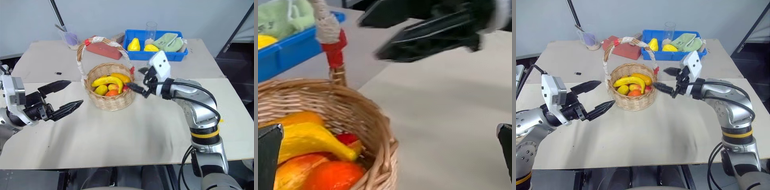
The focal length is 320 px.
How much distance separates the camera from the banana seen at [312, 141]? 29.0 centimeters
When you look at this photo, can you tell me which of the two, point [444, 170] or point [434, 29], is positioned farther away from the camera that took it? Point [444, 170]
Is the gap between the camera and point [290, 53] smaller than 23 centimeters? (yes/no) No
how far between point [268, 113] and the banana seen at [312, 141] 7.3 centimeters
